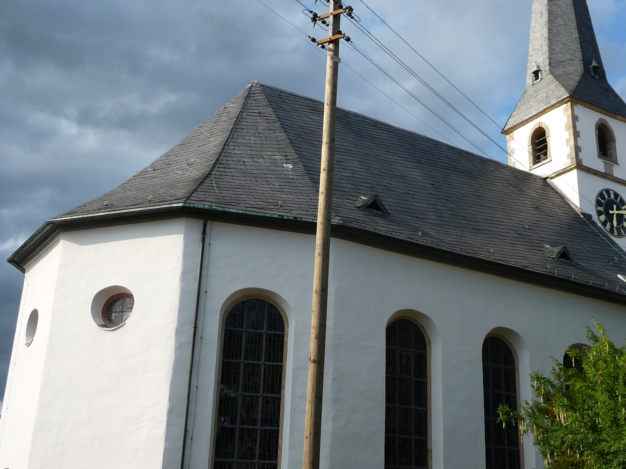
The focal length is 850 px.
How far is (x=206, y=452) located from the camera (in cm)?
1438

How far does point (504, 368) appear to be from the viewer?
58.8 ft

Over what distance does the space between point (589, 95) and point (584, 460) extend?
19.1 m

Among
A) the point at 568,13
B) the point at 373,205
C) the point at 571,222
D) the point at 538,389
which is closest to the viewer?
the point at 538,389

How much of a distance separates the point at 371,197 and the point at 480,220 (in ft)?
13.2

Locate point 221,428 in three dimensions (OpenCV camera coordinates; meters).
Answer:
(-1.54, 3.31, 14.79)

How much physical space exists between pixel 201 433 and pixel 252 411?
104cm

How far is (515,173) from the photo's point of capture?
26.1 m

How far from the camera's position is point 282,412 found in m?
15.1

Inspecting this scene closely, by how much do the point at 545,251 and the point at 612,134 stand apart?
9.81 m

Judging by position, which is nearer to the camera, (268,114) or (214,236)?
(214,236)

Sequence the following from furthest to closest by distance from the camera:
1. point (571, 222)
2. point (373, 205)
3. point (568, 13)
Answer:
point (568, 13) > point (571, 222) > point (373, 205)

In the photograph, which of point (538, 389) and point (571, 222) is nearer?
point (538, 389)

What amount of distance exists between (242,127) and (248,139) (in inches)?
19.7

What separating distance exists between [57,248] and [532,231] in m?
11.8

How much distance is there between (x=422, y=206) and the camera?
19615 millimetres

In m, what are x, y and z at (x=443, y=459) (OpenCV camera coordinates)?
(2.46, 4.24, 16.05)

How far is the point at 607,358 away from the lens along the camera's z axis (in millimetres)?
12107

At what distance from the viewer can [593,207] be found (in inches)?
1030

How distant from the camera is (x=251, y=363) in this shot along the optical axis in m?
15.4

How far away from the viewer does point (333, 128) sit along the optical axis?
11798 millimetres

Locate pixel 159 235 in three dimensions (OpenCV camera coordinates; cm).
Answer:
(-280, 1, 1575)

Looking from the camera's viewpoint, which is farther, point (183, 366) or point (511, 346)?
point (511, 346)
